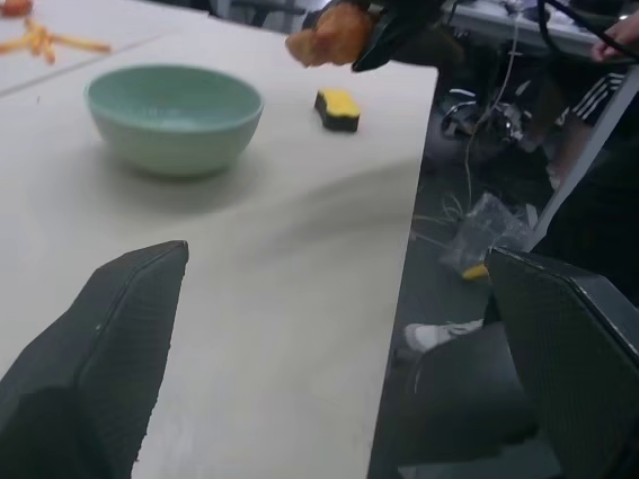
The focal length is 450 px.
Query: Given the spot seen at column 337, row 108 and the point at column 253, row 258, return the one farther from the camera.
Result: The spot seen at column 337, row 108
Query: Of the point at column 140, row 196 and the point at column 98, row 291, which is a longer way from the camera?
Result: The point at column 140, row 196
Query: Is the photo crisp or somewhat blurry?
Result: Somewhat blurry
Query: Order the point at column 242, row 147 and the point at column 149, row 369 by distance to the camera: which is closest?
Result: The point at column 149, row 369
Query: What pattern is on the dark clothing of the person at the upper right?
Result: White stripes
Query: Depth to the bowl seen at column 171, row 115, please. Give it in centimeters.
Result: 36.6 centimetres
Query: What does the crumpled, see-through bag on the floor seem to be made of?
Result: Clear plastic
